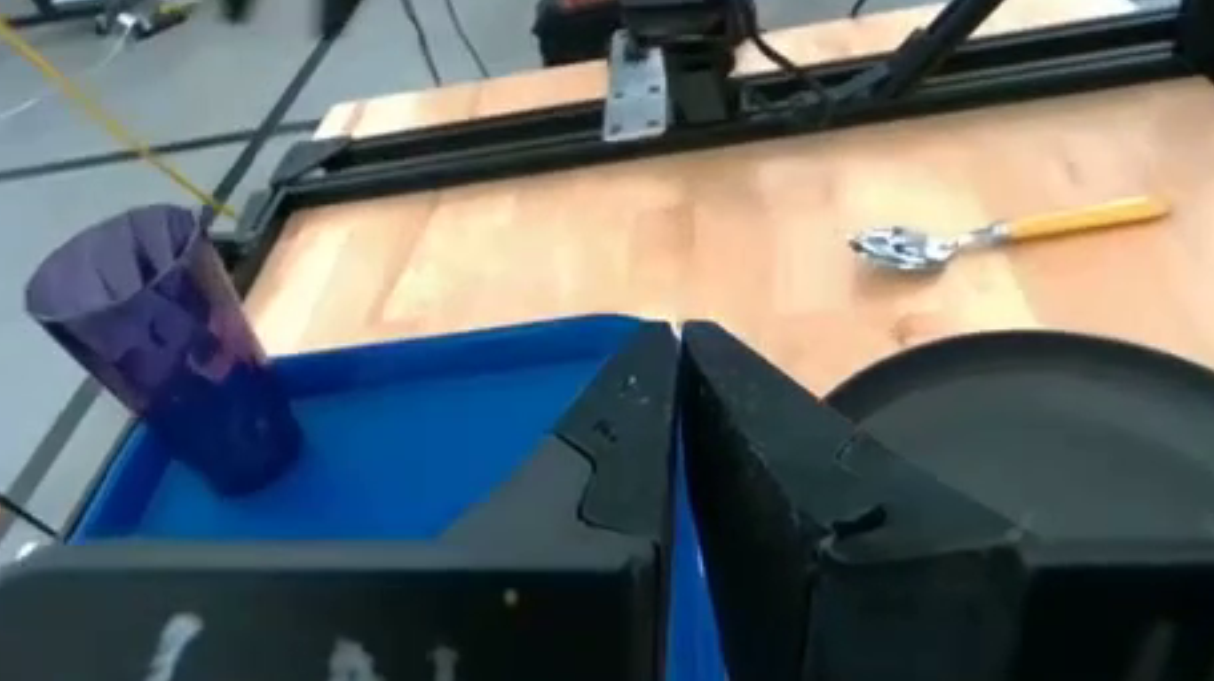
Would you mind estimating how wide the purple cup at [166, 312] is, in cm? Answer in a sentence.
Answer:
The true width of the purple cup at [166, 312] is 7.7 cm.
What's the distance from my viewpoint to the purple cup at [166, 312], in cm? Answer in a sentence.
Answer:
In camera coordinates, the purple cup at [166, 312] has a depth of 42.9 cm.
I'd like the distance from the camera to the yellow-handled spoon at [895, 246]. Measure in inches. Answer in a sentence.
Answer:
The estimated depth of the yellow-handled spoon at [895, 246] from the camera is 21.0 in.
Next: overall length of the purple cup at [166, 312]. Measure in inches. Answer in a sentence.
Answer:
The actual length of the purple cup at [166, 312] is close to 6.9 in.
